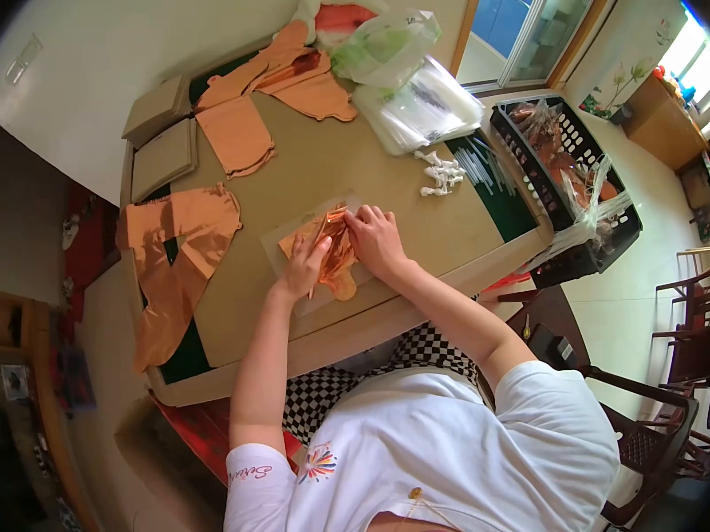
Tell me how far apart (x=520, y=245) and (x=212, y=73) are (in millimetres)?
925

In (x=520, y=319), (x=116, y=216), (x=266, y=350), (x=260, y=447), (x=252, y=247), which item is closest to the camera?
(x=260, y=447)

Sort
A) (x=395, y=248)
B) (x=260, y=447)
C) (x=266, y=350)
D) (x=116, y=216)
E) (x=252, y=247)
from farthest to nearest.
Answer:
(x=116, y=216)
(x=252, y=247)
(x=395, y=248)
(x=266, y=350)
(x=260, y=447)

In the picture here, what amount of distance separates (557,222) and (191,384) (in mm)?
878

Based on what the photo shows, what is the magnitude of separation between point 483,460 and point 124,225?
0.818 meters

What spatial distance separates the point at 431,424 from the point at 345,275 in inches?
10.67

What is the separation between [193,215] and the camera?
48.2cm

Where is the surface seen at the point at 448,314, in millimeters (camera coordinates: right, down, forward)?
(138, 72, 381)

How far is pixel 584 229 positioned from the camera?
1.324ft

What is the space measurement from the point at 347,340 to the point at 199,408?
449 mm

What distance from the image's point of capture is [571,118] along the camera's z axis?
0.510 meters

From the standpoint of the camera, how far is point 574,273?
0.480 metres

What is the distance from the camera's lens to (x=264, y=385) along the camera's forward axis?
0.330 metres

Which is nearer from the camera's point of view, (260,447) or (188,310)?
(260,447)

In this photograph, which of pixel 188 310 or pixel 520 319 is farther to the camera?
pixel 520 319

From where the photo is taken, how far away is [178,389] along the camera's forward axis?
418 mm

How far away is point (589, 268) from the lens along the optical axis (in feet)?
1.390

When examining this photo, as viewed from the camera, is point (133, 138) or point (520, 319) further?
point (520, 319)

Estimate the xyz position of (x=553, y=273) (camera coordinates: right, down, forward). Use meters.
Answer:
(0.524, 0.022, 0.580)

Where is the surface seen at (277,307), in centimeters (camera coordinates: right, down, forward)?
(-10.6, 5.7, 36.2)

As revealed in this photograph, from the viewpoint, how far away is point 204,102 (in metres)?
0.564

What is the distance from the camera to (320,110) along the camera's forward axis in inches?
20.85

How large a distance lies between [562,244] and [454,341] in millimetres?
356
